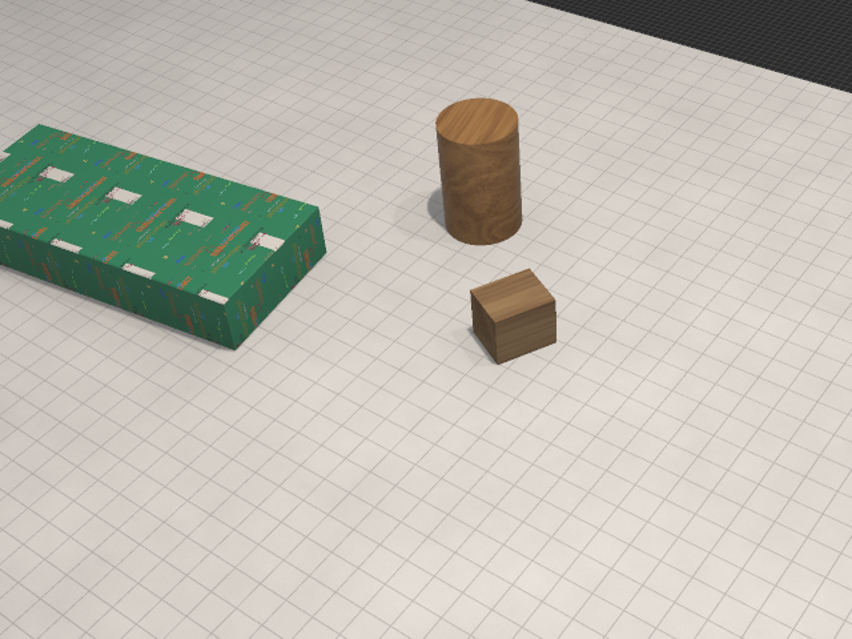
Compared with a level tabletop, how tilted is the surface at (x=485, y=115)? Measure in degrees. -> 0°.
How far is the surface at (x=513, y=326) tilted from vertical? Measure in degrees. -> 0°.
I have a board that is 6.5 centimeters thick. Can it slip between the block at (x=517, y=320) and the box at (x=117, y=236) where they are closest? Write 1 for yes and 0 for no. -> 1
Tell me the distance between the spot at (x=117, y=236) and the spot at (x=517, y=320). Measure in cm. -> 23.4 centimeters.
